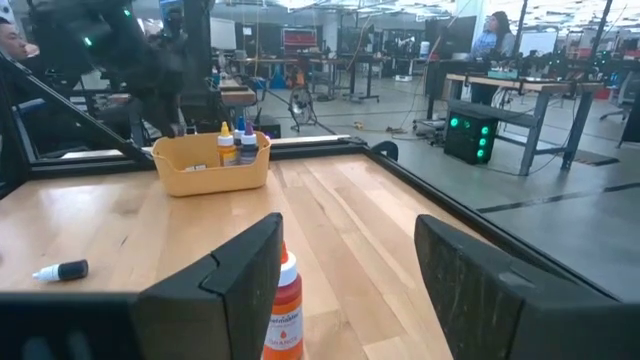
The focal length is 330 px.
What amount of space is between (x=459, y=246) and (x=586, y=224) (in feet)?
9.493

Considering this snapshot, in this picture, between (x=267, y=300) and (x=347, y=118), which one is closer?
(x=267, y=300)

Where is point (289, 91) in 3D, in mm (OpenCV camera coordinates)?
(-430, -1223, 4565)

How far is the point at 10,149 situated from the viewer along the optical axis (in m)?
0.605

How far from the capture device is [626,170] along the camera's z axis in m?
3.317

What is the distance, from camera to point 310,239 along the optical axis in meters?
0.445

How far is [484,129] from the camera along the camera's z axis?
3.263 meters

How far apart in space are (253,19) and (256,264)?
15.064 feet

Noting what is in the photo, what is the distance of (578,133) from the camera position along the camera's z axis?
3191 mm

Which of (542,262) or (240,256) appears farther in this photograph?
(542,262)

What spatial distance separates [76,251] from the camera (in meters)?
0.410

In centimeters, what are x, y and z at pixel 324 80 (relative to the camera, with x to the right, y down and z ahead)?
(6.8, -144.9, 479.7)

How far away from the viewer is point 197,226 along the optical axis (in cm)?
47.4

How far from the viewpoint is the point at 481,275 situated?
68 millimetres

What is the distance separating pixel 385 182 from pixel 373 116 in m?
4.196

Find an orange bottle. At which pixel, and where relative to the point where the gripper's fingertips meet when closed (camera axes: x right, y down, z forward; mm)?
(287, 299), offset (-35, 72, 130)

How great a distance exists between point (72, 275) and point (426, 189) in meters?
0.531

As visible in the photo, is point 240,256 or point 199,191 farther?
point 199,191
